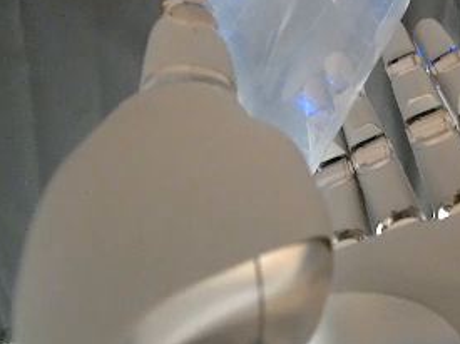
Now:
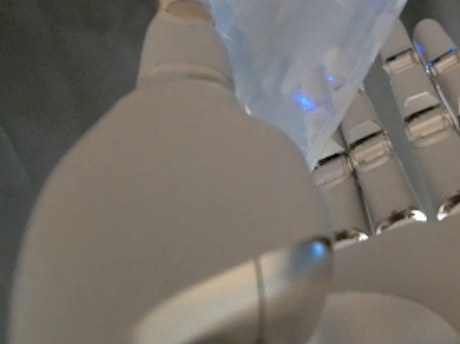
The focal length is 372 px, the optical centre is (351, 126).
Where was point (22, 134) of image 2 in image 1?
out of view
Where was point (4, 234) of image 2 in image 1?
out of view
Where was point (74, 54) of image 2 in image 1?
out of view
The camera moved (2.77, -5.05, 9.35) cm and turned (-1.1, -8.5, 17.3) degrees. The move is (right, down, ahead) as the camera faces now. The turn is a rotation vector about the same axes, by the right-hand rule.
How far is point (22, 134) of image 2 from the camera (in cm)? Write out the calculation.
Match in image 1: out of view, so can't triangulate
Depth by eye: about 44.3 cm
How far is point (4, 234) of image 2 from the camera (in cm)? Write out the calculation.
Match in image 1: out of view, so can't triangulate
Depth by eye: about 47.3 cm
